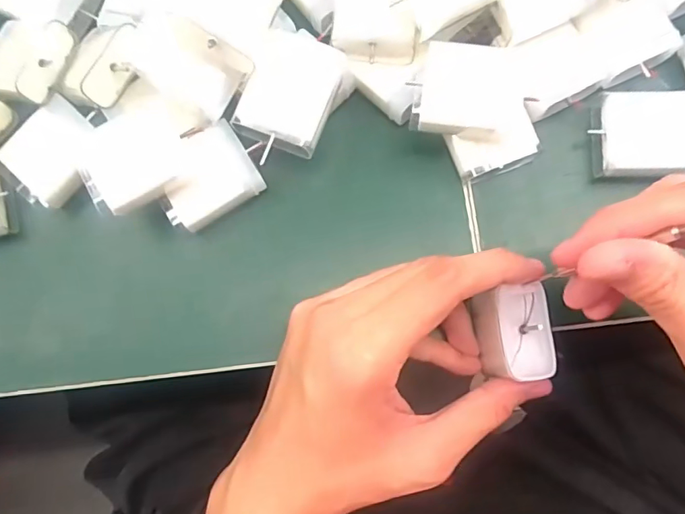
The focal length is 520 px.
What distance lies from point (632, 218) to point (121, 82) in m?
0.235

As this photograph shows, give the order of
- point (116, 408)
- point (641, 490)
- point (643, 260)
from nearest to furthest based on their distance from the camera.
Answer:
point (643, 260) → point (641, 490) → point (116, 408)

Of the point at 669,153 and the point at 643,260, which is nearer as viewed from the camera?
the point at 643,260

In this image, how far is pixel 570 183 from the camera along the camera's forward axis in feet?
0.926

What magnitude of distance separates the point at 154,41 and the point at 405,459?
22.3 cm

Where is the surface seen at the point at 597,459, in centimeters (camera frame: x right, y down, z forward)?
(20.3, 16.2, 41.3)

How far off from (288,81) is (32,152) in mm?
140

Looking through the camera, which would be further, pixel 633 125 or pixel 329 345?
pixel 633 125

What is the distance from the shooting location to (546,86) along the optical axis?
0.270 m

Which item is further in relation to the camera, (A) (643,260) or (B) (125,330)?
(B) (125,330)

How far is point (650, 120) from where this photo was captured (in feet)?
0.894

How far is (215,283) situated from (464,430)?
147mm

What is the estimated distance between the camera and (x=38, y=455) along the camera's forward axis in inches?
43.41

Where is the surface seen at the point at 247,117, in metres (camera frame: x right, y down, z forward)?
(-0.047, -0.068, 0.259)

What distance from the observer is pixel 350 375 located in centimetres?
19.6

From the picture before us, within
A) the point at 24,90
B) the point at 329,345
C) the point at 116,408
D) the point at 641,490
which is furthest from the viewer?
the point at 116,408

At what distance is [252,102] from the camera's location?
25.7cm

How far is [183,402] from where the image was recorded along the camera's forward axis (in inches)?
16.59

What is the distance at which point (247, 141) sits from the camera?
0.887ft

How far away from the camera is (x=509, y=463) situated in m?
0.426

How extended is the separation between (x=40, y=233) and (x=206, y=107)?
117mm

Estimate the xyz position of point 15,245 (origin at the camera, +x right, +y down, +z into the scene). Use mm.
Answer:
(-178, -6, 283)

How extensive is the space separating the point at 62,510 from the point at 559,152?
127.4 cm
